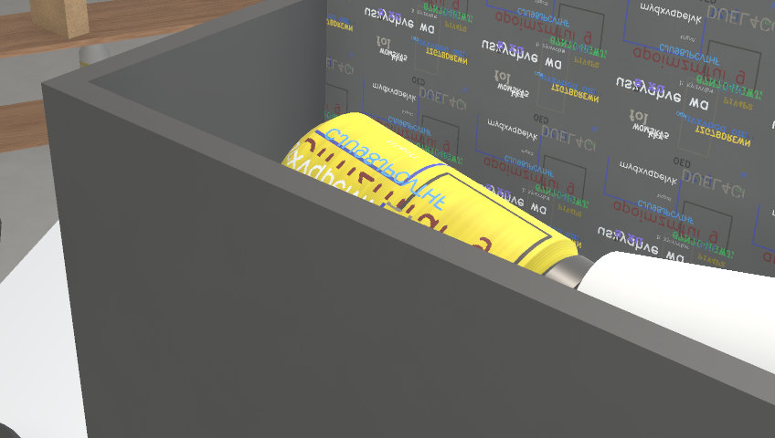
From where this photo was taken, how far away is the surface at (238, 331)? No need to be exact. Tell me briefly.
Looks like 48 centimetres.
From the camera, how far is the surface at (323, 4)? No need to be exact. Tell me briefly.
60 centimetres, roughly.
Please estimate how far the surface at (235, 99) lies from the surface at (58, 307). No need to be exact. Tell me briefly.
Estimated: 25 centimetres.
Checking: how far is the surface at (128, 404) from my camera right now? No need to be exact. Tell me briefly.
It's roughly 55 centimetres from the lens.
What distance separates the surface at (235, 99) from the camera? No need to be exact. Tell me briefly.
I'd estimate 57 centimetres.
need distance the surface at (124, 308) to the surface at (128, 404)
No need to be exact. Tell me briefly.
Roughly 5 centimetres in a straight line.
